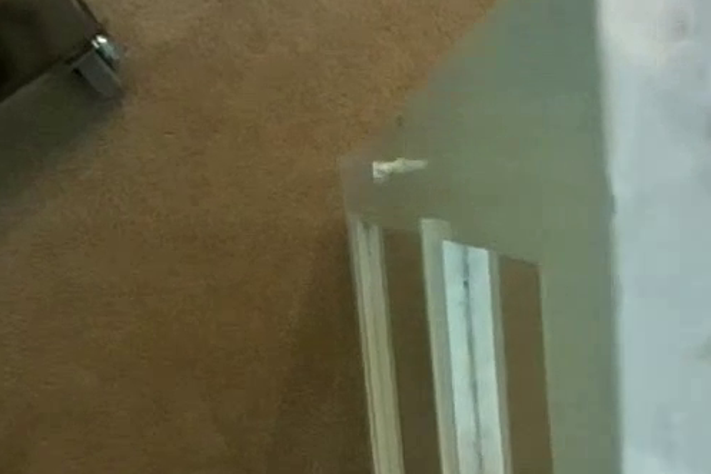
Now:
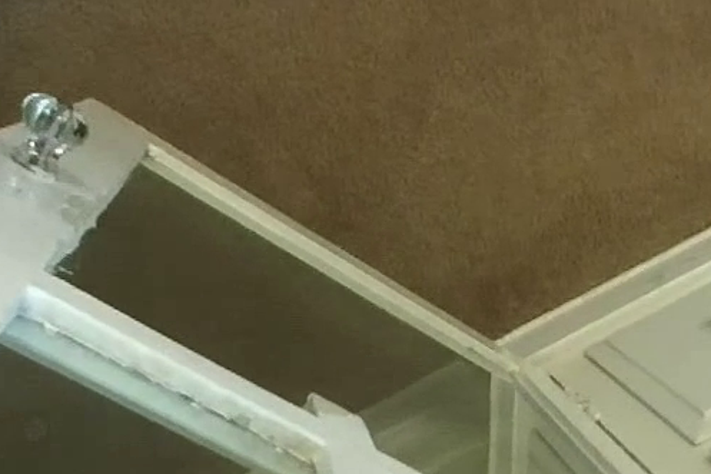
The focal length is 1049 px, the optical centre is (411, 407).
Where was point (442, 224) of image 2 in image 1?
out of view
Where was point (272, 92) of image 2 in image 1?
[192, 348]
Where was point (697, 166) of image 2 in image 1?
hidden
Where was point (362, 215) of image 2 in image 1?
[264, 461]
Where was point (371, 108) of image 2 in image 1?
[281, 369]
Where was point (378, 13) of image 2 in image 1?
[294, 291]
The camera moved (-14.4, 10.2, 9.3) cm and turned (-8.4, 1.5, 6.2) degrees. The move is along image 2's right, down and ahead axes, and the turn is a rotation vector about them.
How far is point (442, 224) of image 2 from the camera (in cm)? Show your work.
Match in image 1: out of view, so can't triangulate
Depth ≈ 106.7 cm
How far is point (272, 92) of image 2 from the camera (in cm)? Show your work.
Match in image 1: (192, 348)
Lens distortion: small
With the camera's turn undone = (192, 348) rotated by (8.4, -1.5, -6.2) degrees = (145, 217)
Parallax in x = 145 - 272 = -127 px
Pixels from centre = 145 - 411 = -266 px
Depth = (focal length · move right - pixels from centre · move ahead) / parallax = (1049 · (-14.4) - (-266) · 9.3) / (-127) = (-15105.6 - (-2473.8)) / (-127) = -12631.8 / (-127) = 99.5 cm
